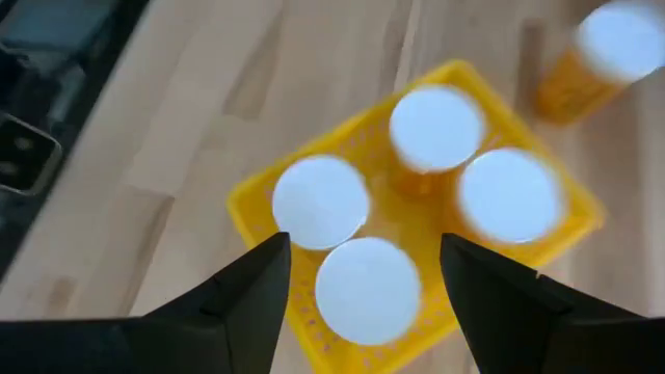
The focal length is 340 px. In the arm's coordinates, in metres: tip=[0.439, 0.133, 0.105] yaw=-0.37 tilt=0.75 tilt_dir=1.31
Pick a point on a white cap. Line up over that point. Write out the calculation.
White cap: at (368, 279)
Spot straight below the gripper: (373, 264)
Error right in the picture ~ -0.002 m
Error up in the picture ~ -0.006 m
Picture right, in the arm's axes = (cos(yaw), sin(yaw)) = (cos(-0.37), sin(-0.37)) = (0.932, -0.362)
Picture up, in the arm's axes = (-sin(yaw), cos(yaw)) = (0.362, 0.932)
Move = error right * picture right + error up * picture up = -0.002 * (0.932, -0.362) + (-0.006) * (0.362, 0.932) = (-0.004, -0.005) m
New position = tip + move = (0.439, 0.133) + (-0.004, -0.005) = (0.435, 0.128) m
Distance to move = sqrt((-0.004)**2 + (-0.005)**2) = 0.006 m
Lined up before the move (within 0.02 m)? 0.006 < 0.02, so yes
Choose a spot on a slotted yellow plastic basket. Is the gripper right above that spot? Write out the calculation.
Slotted yellow plastic basket: at (409, 221)
Spot straight below the gripper: (373, 264)
Error right in the picture ~ 0.025 m
Error up in the picture ~ 0.036 m
Picture right, in the arm's axes = (cos(yaw), sin(yaw)) = (cos(-0.37), sin(-0.37)) = (0.932, -0.362)
Picture up, in the arm's axes = (-sin(yaw), cos(yaw)) = (0.362, 0.932)
Move = error right * picture right + error up * picture up = 0.025 * (0.932, -0.362) + 0.036 * (0.362, 0.932) = (0.036, 0.025) m
New position = tip + move = (0.439, 0.133) + (0.036, 0.025) = (0.475, 0.158) m
Distance to move = sqrt(0.036**2 + 0.025**2) = 0.044 m
Lined up (within 0.02 m)? 0.044 >= 0.02, so no
